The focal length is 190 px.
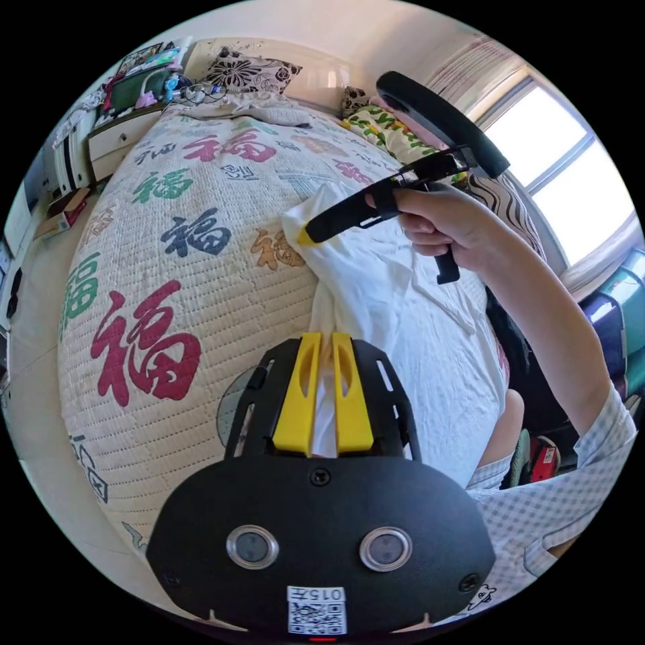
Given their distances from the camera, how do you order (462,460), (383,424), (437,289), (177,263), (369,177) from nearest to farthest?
(383,424)
(177,263)
(462,460)
(437,289)
(369,177)

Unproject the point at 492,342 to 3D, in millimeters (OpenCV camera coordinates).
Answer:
(448, 38, 382)

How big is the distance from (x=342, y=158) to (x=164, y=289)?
0.580 metres

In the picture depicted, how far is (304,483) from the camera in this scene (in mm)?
43

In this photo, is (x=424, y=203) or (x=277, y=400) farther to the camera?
(x=424, y=203)

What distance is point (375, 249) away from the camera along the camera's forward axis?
26.6cm

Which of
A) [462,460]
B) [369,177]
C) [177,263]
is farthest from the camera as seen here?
[369,177]

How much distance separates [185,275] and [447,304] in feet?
1.304

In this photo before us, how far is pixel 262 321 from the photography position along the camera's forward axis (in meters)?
0.170

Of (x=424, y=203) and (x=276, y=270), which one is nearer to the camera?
(x=424, y=203)

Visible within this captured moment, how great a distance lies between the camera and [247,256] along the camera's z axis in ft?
0.606

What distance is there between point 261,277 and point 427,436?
274mm

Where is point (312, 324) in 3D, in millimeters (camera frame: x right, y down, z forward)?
(-12, -3, 184)

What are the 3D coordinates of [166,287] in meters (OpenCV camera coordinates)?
(-0.152, -0.039, 0.140)

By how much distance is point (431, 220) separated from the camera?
0.121m

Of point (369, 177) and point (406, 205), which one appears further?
point (369, 177)

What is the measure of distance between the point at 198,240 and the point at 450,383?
0.392m

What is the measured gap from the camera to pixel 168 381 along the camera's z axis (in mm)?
117

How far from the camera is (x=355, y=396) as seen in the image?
3.08 inches

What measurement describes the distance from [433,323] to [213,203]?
1.198ft

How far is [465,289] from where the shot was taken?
39.4 centimetres

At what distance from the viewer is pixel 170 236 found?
15.7 centimetres
